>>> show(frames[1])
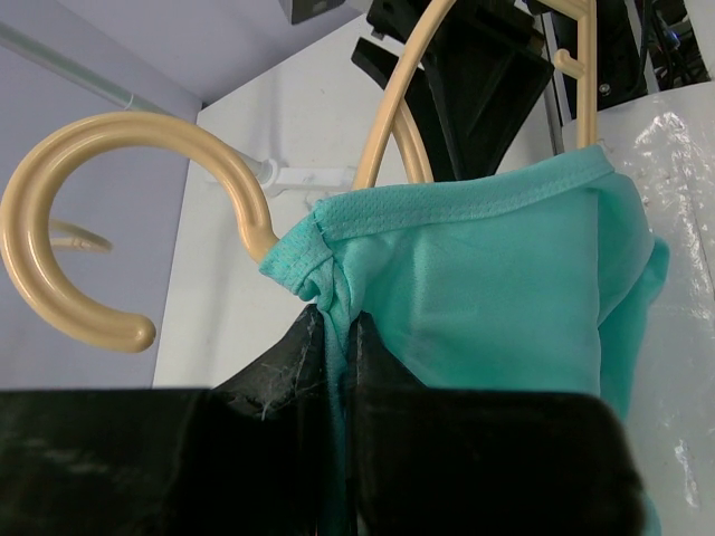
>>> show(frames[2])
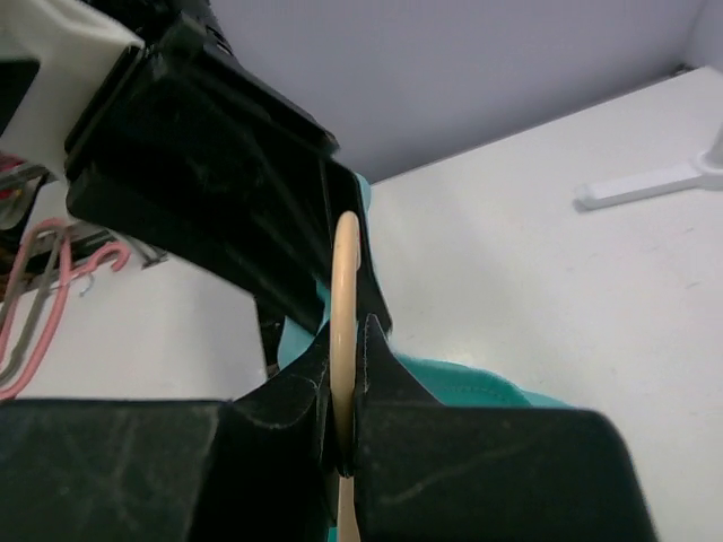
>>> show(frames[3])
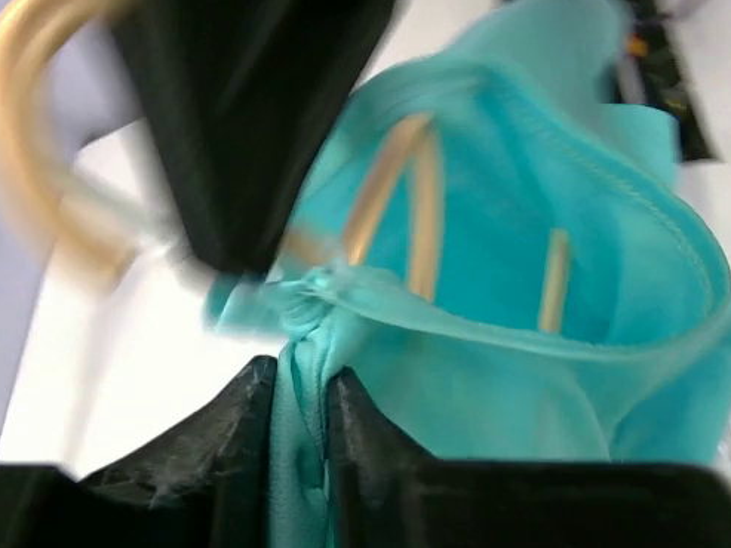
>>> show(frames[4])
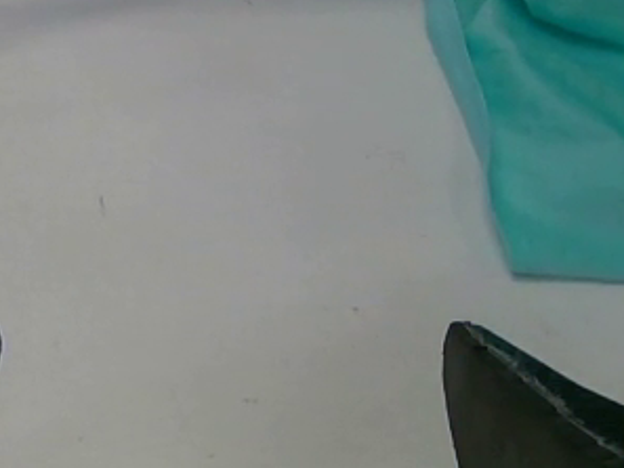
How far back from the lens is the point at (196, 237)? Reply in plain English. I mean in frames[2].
The point at (196, 237) sits 17.1 centimeters from the camera.

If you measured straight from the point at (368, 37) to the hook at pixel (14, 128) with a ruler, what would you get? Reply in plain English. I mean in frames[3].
The point at (368, 37) and the hook at pixel (14, 128) sit about 8.0 centimeters from each other.

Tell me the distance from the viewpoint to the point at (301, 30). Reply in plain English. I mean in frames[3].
Judging by eye, the point at (301, 30) is 13.6 centimeters from the camera.

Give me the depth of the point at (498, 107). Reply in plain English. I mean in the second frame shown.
Relative to the camera, the point at (498, 107) sits at a depth of 76.6 centimeters.

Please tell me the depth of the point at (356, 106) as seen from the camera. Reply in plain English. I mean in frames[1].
The camera sees the point at (356, 106) at a depth of 67.0 centimeters.

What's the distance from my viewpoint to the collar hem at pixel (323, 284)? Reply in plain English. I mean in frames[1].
The image puts the collar hem at pixel (323, 284) at a depth of 12.5 centimeters.

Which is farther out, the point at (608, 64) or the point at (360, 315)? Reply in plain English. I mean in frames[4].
Between the point at (608, 64) and the point at (360, 315), the more distant from the lens is the point at (608, 64).

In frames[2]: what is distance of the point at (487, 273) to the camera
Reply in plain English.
The camera sees the point at (487, 273) at a depth of 59.3 centimeters.

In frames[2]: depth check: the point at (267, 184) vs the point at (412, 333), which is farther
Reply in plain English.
Of the point at (267, 184) and the point at (412, 333), the more distant from the viewpoint is the point at (412, 333).

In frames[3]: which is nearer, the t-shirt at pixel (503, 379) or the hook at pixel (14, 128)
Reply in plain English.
In the depth comparison of the t-shirt at pixel (503, 379) and the hook at pixel (14, 128), the closer one is the hook.

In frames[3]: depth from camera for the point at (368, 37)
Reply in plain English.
The point at (368, 37) has a depth from the camera of 14.0 centimeters.

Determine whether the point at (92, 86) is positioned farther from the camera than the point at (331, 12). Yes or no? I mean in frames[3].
yes

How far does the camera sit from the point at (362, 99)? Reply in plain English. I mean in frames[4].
The point at (362, 99) has a depth from the camera of 54.5 centimeters.

